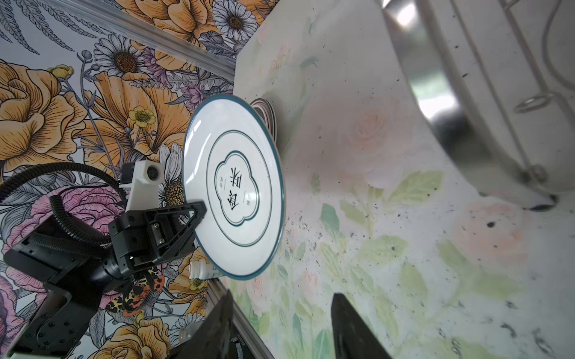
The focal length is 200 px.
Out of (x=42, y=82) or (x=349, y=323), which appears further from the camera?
(x=42, y=82)

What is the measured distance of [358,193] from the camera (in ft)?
0.835

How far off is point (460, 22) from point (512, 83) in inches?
2.93

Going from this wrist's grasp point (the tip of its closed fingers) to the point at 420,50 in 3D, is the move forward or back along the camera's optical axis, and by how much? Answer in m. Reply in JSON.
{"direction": "back", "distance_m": 0.025}

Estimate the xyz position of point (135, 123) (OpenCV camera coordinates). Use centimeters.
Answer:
(-44.0, -18.9, 60.4)

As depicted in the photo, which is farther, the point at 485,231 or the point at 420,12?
the point at 485,231

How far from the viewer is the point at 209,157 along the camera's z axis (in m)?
0.238

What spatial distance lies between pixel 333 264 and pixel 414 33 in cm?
25.6

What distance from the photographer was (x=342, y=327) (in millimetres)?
75

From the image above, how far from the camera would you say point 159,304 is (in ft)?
2.157

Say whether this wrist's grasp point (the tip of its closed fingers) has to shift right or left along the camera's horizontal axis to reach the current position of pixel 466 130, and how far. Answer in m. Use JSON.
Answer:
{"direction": "right", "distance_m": 0.064}

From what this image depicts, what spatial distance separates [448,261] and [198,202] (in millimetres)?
270

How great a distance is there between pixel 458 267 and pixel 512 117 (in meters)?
0.117

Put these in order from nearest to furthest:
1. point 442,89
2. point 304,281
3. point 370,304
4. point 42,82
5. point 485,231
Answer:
point 442,89 → point 485,231 → point 370,304 → point 304,281 → point 42,82

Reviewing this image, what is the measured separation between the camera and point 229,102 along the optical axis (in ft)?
0.607

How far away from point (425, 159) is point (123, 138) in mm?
731

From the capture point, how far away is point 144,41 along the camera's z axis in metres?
0.603

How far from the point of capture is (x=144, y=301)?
2.083 feet

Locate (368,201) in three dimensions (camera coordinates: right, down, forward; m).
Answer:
(0.104, 0.013, 0.242)

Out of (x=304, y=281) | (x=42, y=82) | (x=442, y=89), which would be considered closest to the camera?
(x=442, y=89)

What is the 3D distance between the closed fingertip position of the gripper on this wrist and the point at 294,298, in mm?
272

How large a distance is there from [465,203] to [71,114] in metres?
0.818

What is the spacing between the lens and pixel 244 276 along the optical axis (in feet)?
0.660

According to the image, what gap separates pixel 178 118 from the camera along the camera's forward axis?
66.7 cm

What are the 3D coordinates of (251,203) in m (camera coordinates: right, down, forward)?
(-0.030, 0.012, 0.198)

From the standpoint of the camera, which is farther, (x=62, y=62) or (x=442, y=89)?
(x=62, y=62)

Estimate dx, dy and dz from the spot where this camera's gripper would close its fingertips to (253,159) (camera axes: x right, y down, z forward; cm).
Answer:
(-2.5, -7.7, 9.2)
